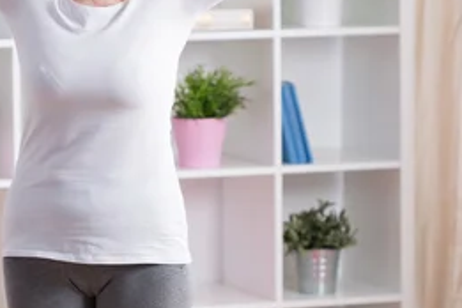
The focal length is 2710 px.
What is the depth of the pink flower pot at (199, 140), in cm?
670.3
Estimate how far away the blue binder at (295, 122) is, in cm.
678.7
